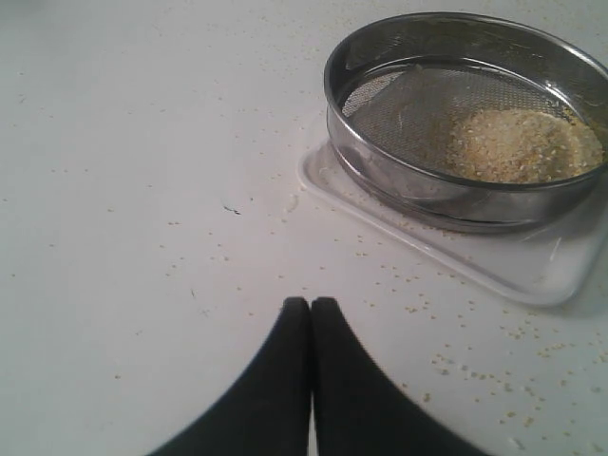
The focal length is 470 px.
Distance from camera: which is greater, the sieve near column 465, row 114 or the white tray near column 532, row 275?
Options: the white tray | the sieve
the sieve
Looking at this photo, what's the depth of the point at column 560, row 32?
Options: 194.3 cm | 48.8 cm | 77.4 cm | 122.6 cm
48.8 cm
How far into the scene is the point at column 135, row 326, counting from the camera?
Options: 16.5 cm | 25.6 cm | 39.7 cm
25.6 cm
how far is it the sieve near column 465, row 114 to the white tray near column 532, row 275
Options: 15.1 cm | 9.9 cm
15.1 cm
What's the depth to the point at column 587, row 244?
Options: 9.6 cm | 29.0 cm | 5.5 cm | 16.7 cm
29.0 cm
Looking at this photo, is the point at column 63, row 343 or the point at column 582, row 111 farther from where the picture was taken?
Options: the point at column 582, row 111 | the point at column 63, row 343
the point at column 582, row 111
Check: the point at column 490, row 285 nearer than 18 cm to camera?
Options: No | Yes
No
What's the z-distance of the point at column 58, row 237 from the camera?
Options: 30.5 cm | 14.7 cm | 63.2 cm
30.5 cm
